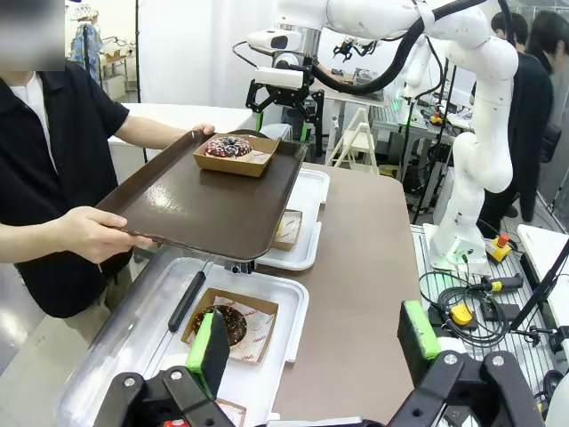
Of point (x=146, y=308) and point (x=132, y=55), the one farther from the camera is point (x=132, y=55).
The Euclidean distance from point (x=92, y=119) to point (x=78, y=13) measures 283 cm.
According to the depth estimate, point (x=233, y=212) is 51 cm from the camera.
